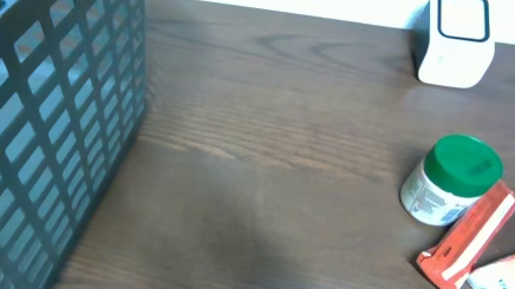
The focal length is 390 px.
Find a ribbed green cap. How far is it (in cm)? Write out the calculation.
Pixel: (462, 162)
Endpoints: (437, 144), (489, 188)
Size in the image = sqrt((489 - 437)**2 + (188 - 144)**2) = 68 px
True size ~ 6.2 cm
Distance = focal length * true size / size in the image = 390 * 6.2 / 68 = 35.6 cm
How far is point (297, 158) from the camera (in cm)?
47.3
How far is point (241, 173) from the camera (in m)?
0.457
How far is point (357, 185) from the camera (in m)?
0.453
